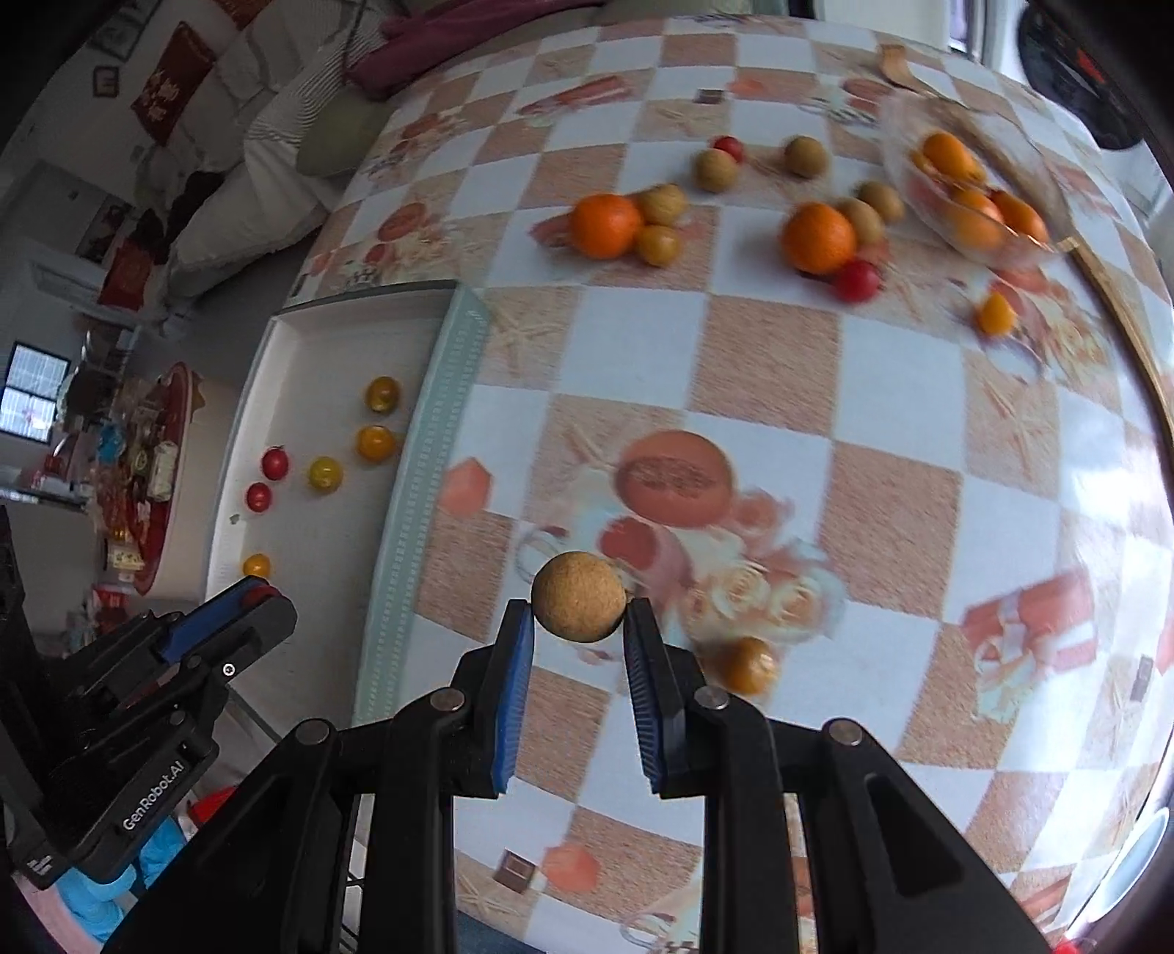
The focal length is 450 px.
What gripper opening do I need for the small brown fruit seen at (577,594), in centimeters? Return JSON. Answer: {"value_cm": 2.5}
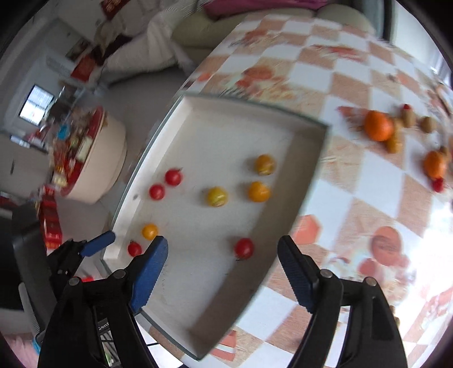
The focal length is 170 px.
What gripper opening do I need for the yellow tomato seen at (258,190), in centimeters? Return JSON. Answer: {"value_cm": 2.2}
